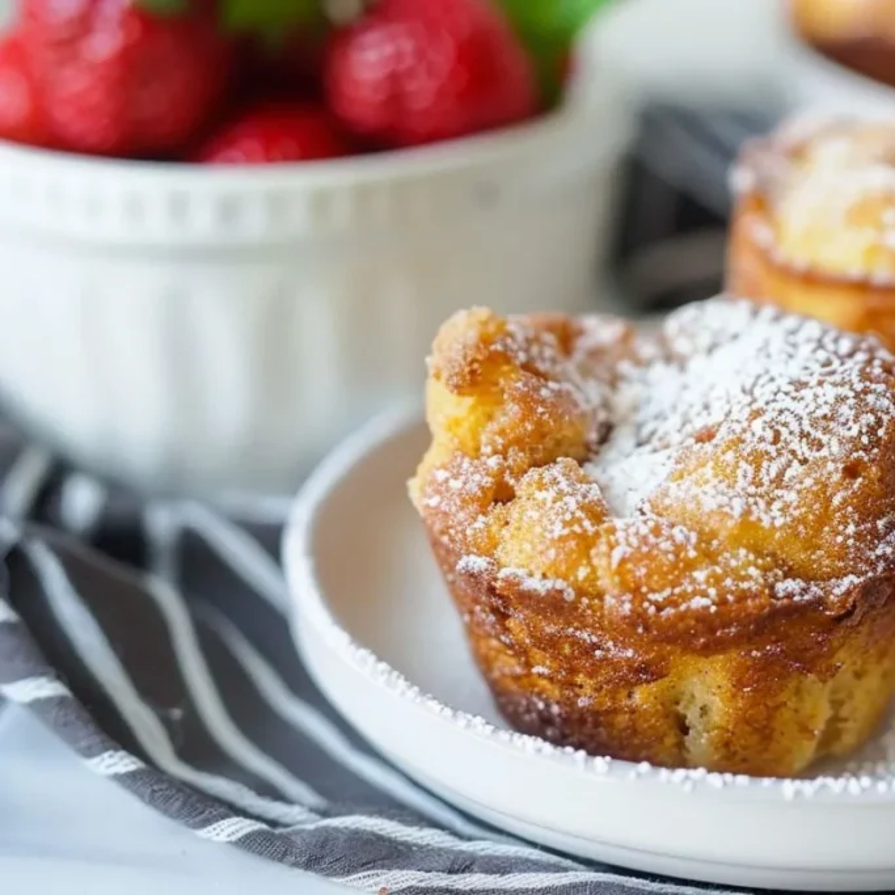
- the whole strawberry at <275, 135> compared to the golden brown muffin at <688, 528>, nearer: The golden brown muffin.
